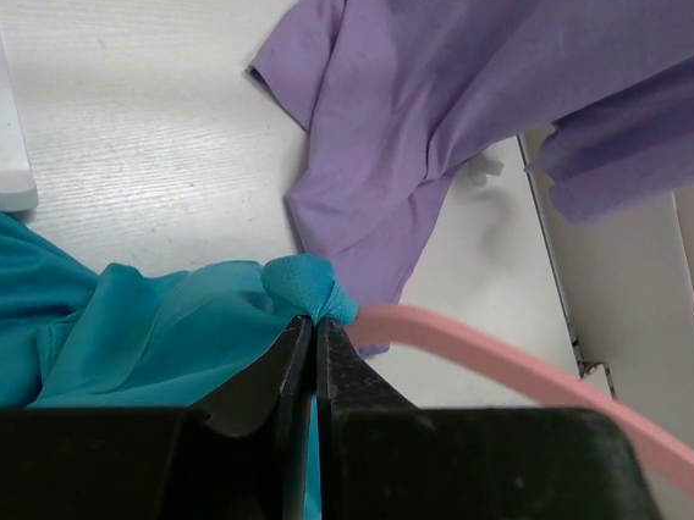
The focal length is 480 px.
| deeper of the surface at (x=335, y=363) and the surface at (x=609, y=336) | surface at (x=609, y=336) |
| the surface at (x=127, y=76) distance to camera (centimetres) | 36.7 |
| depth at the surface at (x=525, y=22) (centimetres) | 44.6 |
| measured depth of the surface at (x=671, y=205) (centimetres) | 59.9 |
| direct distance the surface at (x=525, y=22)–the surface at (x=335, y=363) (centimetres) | 45.1 |
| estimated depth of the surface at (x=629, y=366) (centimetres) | 69.1 |
